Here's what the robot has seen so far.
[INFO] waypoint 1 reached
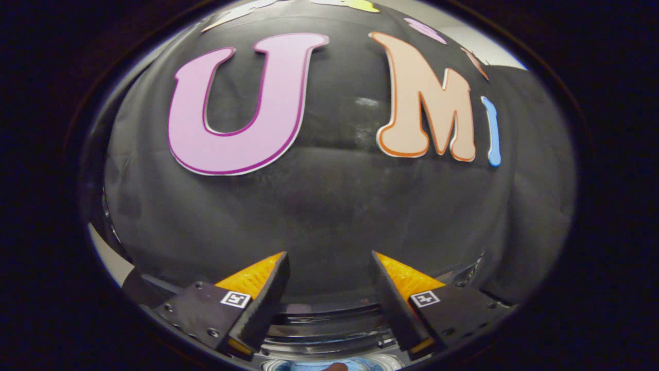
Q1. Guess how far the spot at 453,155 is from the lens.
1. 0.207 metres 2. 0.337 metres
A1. 2

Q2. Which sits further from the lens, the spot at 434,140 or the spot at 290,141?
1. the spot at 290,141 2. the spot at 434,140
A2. 2

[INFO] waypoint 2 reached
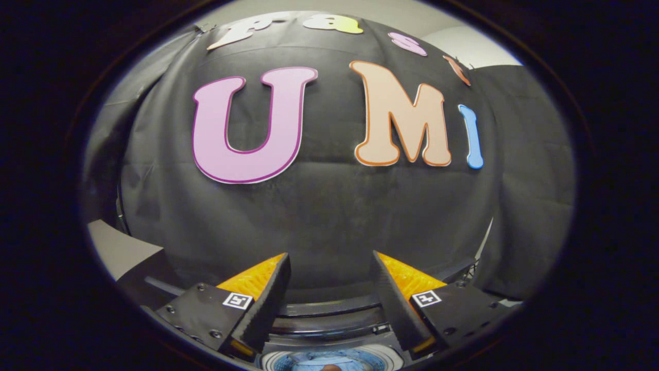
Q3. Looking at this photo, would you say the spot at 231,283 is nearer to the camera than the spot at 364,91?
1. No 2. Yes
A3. 2

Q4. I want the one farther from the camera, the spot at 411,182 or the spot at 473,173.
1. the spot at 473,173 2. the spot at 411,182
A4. 1

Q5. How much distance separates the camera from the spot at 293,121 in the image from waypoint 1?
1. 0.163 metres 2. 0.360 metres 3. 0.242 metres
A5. 3

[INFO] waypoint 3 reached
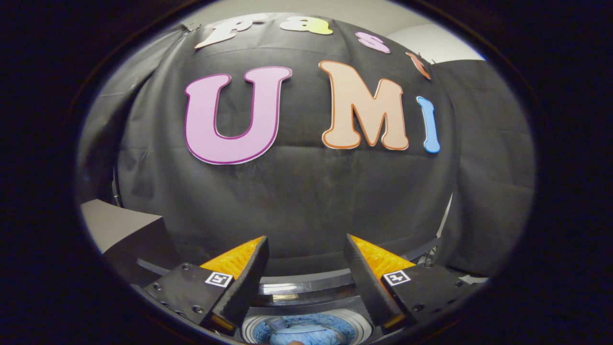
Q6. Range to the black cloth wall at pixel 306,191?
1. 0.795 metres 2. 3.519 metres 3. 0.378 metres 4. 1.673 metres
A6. 3

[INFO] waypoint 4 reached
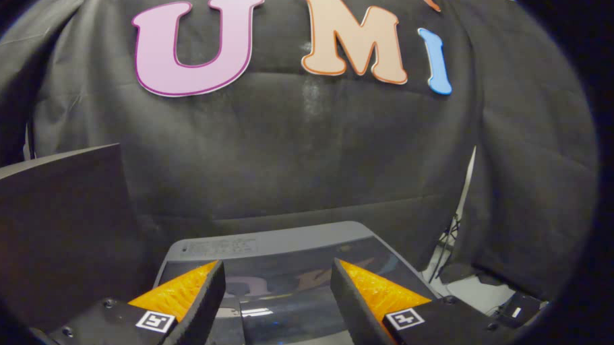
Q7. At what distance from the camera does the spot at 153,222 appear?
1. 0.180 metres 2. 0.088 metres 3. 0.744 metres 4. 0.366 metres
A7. 4

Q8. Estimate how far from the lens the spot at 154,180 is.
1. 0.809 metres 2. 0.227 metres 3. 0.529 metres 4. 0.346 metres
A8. 4

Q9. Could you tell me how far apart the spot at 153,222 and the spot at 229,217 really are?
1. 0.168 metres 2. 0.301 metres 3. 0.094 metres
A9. 1

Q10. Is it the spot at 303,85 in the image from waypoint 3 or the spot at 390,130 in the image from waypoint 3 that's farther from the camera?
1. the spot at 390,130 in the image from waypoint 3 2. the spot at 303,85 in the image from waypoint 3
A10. 1

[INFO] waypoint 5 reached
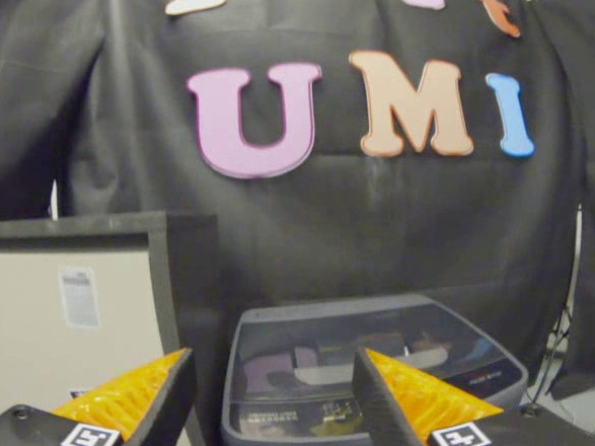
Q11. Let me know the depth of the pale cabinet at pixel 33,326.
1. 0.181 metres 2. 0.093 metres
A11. 1

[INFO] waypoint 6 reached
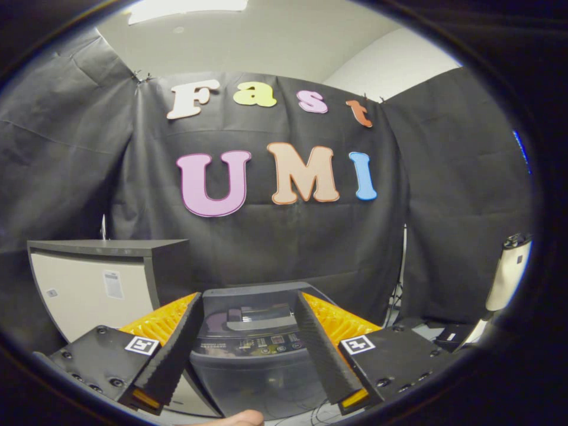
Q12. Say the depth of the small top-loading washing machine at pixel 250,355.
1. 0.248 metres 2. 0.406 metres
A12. 1

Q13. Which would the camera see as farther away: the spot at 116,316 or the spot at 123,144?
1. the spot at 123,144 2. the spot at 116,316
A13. 1

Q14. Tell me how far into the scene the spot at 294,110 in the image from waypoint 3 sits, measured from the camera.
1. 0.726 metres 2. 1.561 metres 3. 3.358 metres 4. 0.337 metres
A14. 4

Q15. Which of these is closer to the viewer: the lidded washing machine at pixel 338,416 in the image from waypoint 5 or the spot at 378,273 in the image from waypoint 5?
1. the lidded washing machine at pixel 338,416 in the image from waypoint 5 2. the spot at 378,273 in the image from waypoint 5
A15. 1

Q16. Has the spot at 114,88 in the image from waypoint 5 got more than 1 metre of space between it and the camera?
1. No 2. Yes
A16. 1

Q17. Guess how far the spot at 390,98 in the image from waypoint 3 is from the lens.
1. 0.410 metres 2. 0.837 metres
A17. 1

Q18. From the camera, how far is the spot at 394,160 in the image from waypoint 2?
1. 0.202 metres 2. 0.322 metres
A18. 2

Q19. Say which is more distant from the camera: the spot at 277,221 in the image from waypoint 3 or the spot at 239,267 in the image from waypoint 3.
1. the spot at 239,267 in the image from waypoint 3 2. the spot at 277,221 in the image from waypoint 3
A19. 2

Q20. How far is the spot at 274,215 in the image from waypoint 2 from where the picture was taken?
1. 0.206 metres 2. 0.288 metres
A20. 2

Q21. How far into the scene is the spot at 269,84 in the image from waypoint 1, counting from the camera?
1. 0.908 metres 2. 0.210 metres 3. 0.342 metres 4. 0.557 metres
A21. 2

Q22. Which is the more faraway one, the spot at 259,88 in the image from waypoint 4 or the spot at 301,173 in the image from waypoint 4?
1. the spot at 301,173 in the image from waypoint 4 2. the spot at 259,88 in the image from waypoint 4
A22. 1

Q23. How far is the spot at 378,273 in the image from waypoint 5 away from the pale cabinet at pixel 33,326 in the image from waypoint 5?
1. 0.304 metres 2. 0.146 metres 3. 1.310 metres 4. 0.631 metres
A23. 4

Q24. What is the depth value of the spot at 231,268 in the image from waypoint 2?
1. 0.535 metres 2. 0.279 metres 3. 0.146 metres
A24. 2

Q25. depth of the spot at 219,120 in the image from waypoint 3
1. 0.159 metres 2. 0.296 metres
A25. 2

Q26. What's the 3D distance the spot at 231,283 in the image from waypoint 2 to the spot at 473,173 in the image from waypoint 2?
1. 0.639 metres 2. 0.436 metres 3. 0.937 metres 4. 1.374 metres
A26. 1

